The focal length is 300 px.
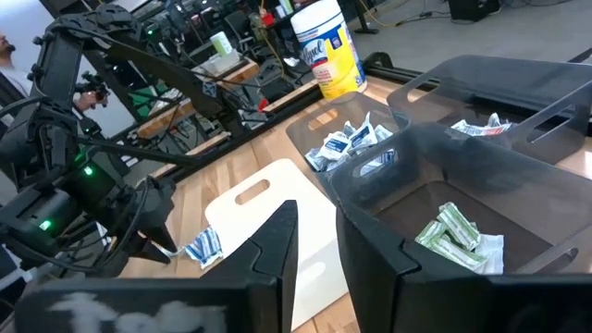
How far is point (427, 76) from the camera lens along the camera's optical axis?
0.446 m

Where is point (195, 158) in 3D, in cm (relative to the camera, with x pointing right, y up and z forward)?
(-25.4, 1.8, 77.8)

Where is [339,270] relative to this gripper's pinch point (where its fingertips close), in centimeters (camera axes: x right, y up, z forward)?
(3.3, -8.3, 18.0)

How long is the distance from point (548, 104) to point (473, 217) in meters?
0.178

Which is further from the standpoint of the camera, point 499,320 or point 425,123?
point 425,123

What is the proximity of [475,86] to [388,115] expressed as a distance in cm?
13.4

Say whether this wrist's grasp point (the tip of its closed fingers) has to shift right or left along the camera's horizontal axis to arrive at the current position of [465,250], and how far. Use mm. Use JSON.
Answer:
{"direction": "right", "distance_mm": 150}

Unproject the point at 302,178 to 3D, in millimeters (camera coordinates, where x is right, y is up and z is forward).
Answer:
(11, -16, 368)

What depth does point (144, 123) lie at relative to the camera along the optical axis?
6.209ft

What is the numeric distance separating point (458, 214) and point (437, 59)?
118.16 inches

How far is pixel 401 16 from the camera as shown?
14.649 ft

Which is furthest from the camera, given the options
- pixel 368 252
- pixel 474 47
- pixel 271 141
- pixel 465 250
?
pixel 474 47

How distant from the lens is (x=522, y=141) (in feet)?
0.929

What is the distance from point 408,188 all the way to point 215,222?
0.839 feet

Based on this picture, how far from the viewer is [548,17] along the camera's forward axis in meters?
2.526

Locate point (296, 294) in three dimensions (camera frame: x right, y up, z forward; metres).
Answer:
(0.002, -0.120, 0.280)

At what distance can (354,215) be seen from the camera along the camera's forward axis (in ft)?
0.302

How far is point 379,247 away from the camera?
71 mm

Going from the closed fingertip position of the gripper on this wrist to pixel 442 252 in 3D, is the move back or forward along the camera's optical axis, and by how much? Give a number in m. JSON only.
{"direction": "forward", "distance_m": 0.175}

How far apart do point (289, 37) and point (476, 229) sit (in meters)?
4.694

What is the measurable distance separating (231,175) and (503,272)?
523mm

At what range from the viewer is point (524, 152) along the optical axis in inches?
11.48

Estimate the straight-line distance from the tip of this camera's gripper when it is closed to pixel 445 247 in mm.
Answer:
231

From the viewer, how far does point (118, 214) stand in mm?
427

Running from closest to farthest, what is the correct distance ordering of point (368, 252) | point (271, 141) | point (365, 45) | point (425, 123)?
point (368, 252)
point (425, 123)
point (271, 141)
point (365, 45)

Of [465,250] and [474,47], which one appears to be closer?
[465,250]

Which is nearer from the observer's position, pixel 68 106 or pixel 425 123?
pixel 425 123
